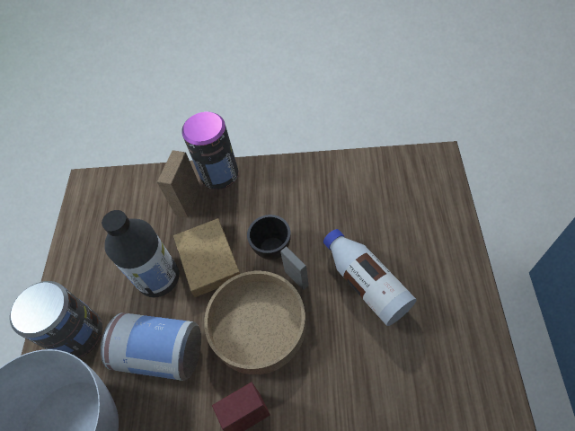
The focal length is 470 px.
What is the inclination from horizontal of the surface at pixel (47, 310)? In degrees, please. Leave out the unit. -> 0
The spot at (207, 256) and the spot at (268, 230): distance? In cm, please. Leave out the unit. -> 10.0
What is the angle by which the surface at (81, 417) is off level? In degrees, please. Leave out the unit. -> 0
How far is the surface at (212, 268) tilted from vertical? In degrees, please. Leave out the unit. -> 90
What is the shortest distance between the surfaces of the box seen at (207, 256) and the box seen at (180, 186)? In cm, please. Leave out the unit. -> 3.7
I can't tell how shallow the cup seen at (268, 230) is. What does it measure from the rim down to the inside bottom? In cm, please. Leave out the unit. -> 4.4
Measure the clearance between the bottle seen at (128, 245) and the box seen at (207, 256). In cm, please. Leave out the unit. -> 1.0
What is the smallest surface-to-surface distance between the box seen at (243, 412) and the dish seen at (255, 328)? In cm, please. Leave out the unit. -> 2.4
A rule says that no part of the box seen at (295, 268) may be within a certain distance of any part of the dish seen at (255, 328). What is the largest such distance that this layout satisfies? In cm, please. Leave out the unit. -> 1.3
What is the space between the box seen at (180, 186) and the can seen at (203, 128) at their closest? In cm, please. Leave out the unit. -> 0.6
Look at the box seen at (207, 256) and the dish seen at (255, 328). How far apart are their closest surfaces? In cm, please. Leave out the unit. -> 0.8
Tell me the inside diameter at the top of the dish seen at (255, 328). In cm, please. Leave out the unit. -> 12.8
